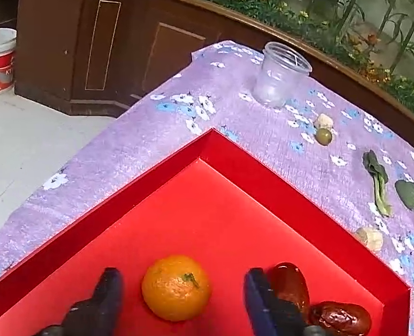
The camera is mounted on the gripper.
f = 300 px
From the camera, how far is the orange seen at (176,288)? 13.9 centimetres
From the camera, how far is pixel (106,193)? 21.6 centimetres
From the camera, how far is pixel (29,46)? 125.7 centimetres
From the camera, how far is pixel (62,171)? 22.2 centimetres
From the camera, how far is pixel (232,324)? 16.3 centimetres
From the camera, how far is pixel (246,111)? 40.2 centimetres
